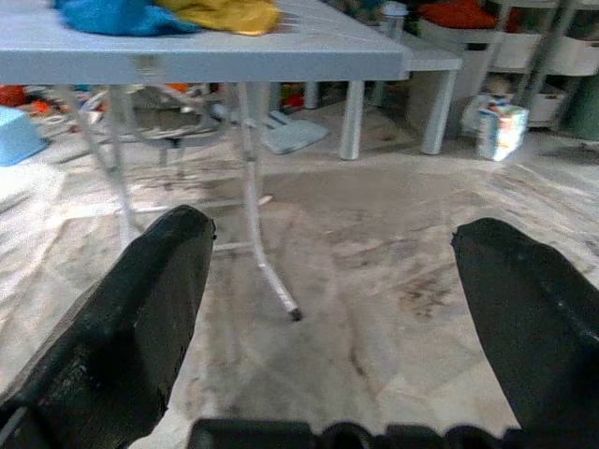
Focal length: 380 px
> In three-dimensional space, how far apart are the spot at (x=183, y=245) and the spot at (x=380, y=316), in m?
1.040 metres
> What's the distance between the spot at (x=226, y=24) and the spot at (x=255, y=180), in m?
0.494 metres
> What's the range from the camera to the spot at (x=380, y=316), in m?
1.053 metres
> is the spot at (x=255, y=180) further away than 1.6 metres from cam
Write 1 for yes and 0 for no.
0
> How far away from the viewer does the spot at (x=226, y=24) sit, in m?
0.584 metres
